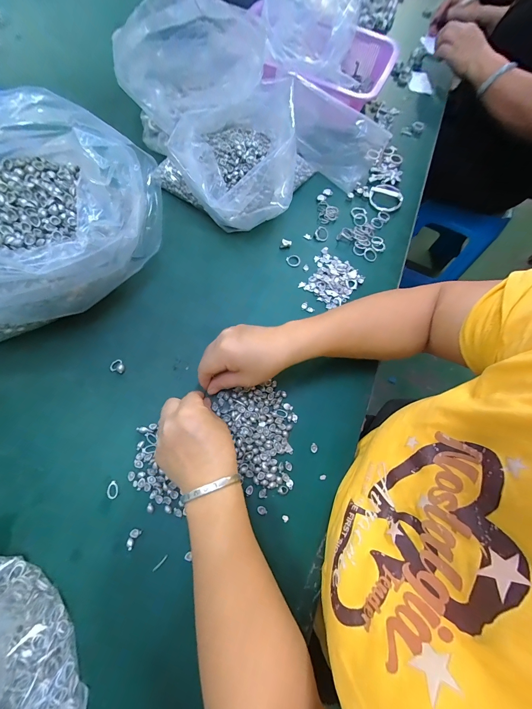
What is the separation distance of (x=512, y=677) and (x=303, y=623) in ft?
0.706

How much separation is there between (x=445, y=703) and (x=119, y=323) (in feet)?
1.420

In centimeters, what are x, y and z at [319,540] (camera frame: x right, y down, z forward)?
(5.9, 20.7, 31.0)

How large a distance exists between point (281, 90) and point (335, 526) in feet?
1.863

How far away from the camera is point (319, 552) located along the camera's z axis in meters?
0.305

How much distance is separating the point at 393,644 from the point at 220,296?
0.385 m

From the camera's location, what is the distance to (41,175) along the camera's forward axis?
335mm

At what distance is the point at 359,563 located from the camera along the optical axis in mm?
206

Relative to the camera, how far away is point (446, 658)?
5.61 inches

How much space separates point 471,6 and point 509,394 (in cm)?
82.6

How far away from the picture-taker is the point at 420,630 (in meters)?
0.157

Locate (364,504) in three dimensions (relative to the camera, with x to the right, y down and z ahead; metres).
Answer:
(0.085, 0.130, 0.242)

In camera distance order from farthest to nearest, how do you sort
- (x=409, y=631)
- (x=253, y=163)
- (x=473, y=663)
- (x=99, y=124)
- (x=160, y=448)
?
(x=253, y=163) > (x=99, y=124) > (x=160, y=448) > (x=409, y=631) > (x=473, y=663)

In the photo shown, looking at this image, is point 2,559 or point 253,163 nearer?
point 2,559

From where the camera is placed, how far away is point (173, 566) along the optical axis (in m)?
0.290

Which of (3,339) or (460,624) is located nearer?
(460,624)

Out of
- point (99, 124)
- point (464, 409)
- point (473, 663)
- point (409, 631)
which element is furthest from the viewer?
point (99, 124)

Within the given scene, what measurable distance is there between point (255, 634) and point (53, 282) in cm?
37.0

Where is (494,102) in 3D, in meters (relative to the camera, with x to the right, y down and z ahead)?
(0.435, -0.480, 0.531)

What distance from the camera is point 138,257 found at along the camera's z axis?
1.215ft

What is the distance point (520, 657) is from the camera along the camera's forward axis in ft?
0.407

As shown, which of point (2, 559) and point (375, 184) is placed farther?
point (375, 184)

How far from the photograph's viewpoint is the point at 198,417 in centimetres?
27.2
